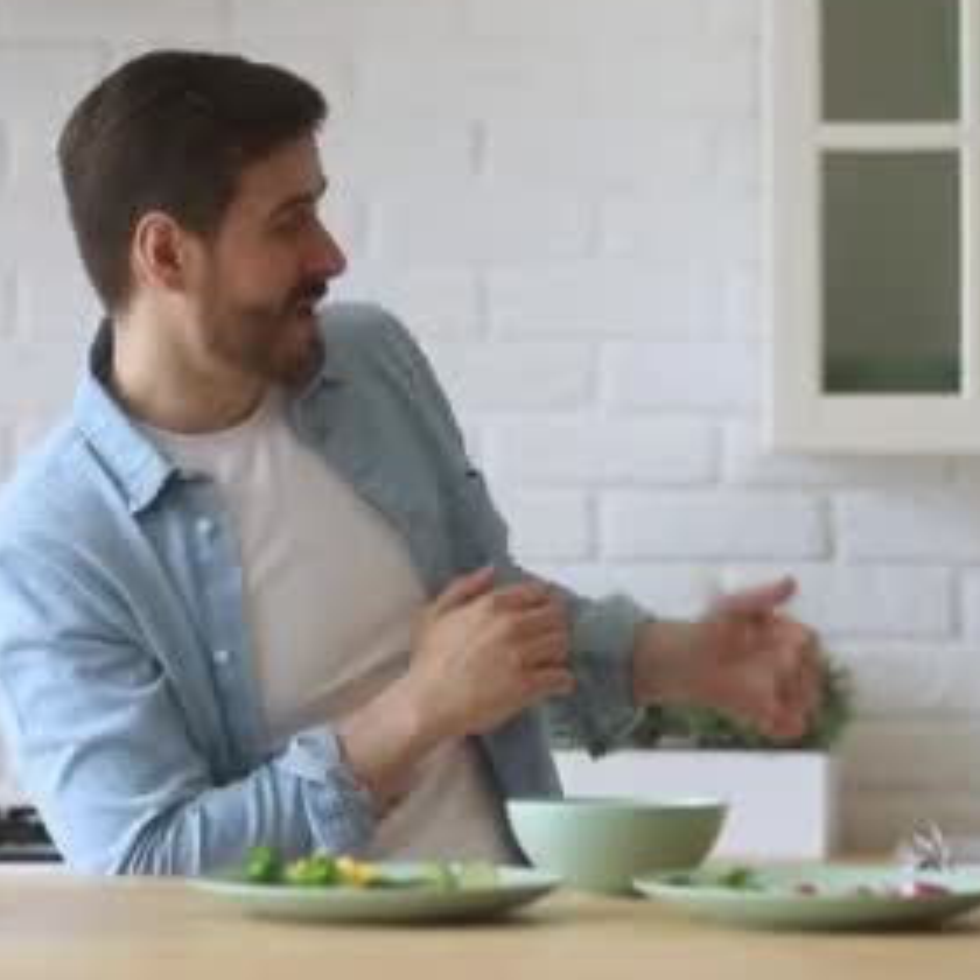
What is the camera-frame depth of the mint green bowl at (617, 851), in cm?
306.4
